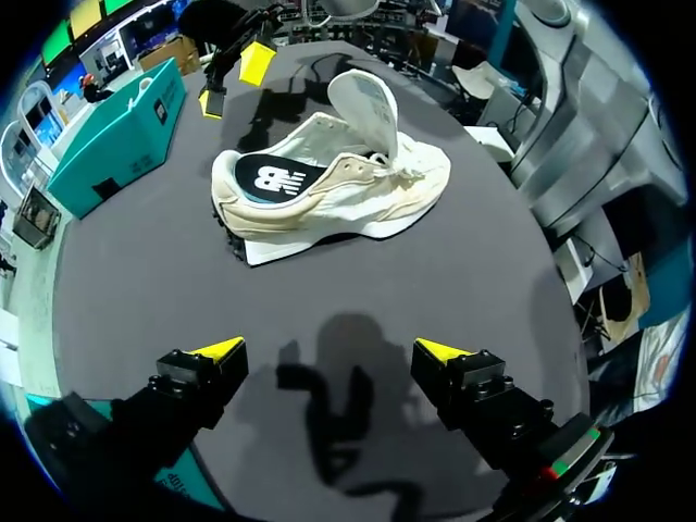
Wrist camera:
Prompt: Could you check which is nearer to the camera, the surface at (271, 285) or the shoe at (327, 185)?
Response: the shoe at (327, 185)

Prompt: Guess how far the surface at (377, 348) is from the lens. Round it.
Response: 22cm

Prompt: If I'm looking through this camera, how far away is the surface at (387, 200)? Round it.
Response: 23cm

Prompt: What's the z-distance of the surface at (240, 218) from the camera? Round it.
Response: 19cm

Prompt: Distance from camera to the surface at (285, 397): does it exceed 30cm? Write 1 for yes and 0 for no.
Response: 0

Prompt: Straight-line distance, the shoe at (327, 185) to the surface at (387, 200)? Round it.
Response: 8cm

